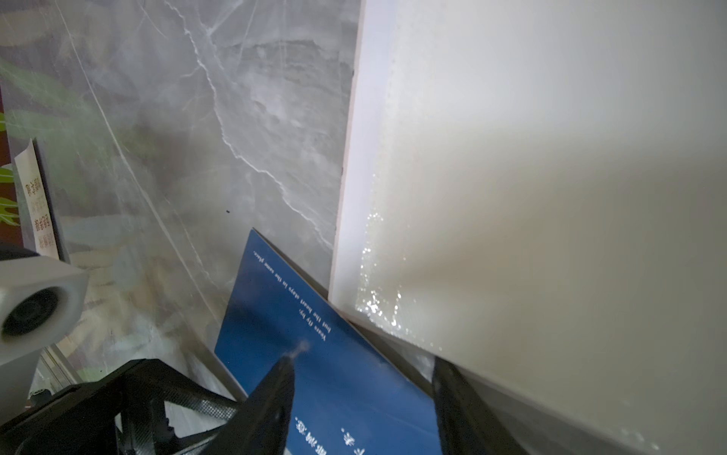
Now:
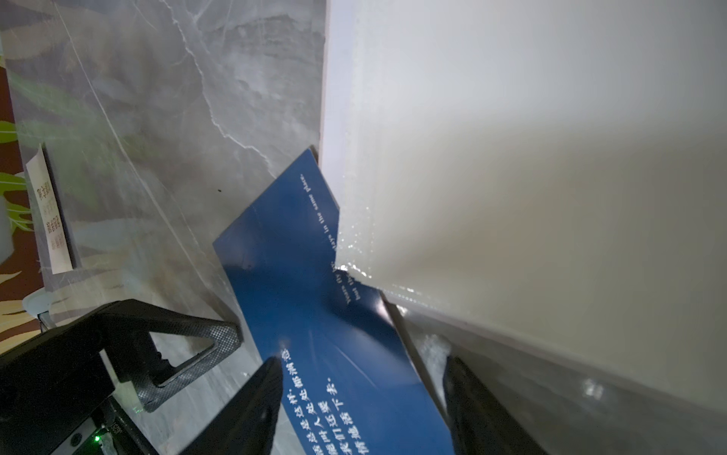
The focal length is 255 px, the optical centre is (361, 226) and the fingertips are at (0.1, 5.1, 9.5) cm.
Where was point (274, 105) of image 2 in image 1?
[293, 132]
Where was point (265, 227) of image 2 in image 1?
[276, 255]
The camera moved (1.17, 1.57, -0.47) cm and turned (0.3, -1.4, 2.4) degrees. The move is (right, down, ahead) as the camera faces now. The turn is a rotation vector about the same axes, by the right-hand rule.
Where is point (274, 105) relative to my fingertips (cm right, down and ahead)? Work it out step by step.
In image 1: (293, 132)
Lens distortion: small
Without the rotation = (293, 132) rotated by (-0.3, 1.4, -2.4) degrees = (296, 137)
Parallax in y = 137 − 105 = 32 px
Pixels from centre = 137 − 226 = -89 px
Depth = (focal length × move down − pixels from centre × move ahead) ÷ parallax = (255 × 1.57 − (-89) × (-0.47)) ÷ 32 = (400.35 − 41.83) ÷ 32 = 358.52 ÷ 32 = 11.2 cm
Right of the camera ≈ -3.8 cm
Down from the camera ≈ -5.0 cm
Offset = (right, down, depth) − fingertips = (-3.8, -5.0, 11.2) − (0.1, 5.1, 9.5) = (-3.9, -10.1, 1.7) cm
Would the fingertips close on that exact spot? no
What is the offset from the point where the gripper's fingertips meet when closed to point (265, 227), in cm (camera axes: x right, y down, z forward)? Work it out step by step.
In image 1: (276, 255)
Lens distortion: small
Without the rotation = (276, 255) rotated by (-0.3, 1.4, -2.4) degrees = (284, 260)
Parallax in y = 260 − 227 = 33 px
Pixels from centre = 260 − 226 = 34 px
Depth = (focal length × move down − pixels from centre × move ahead) ÷ parallax = (255 × 1.57 − 34 × (-0.47)) ÷ 33 = (400.35 − (-15.98)) ÷ 33 = 416.33 ÷ 33 = 12.6 cm
Right of the camera = (x − centre x) × depth ÷ focal length = (265 − 361) × 12.6 ÷ 255 = -4.7 cm
Down from the camera = (y − centre y) × depth ÷ focal length = (227 − 226) × 12.6 ÷ 255 = 0.0 cm
Offset = (right, down, depth) − fingertips = (-4.7, 0.0, 12.6) − (0.1, 5.1, 9.5) = (-4.8, -5.1, 3.1) cm
Would the fingertips close on that exact spot? no
